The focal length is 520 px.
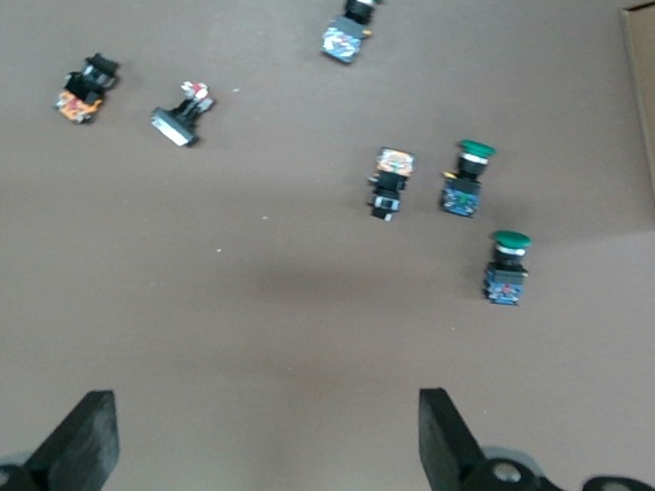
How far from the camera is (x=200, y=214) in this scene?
597mm

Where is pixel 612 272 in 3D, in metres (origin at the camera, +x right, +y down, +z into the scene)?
(0.328, 0.030, 0.613)

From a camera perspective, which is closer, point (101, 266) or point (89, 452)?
point (89, 452)

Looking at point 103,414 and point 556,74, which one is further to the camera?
point 556,74

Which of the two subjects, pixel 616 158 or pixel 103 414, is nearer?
pixel 103 414

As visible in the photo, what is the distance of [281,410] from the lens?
0.66 meters

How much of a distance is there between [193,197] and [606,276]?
48.6 centimetres

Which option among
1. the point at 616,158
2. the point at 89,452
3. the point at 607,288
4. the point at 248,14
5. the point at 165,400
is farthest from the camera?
the point at 165,400

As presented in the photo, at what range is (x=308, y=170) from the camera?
0.58 meters

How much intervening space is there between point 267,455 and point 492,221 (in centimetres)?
40.9

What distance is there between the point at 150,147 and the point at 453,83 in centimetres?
34.4

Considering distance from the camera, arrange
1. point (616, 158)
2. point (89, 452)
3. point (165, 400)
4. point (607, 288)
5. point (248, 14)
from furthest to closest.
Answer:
point (165, 400), point (607, 288), point (616, 158), point (248, 14), point (89, 452)

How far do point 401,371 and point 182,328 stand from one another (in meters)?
0.27

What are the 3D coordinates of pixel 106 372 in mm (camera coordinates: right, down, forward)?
(-282, 162, 652)

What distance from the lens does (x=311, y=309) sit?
62.8 cm

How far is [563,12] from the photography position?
0.54 meters

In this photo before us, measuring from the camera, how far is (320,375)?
65.0cm

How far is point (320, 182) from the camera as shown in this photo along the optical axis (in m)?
0.59

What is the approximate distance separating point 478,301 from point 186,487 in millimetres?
453

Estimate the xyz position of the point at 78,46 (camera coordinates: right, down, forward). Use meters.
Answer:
(-0.276, -0.222, 0.548)

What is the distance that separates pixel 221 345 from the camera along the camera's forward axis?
64.1cm

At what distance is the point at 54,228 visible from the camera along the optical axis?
0.60m

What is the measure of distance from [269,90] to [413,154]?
174 millimetres
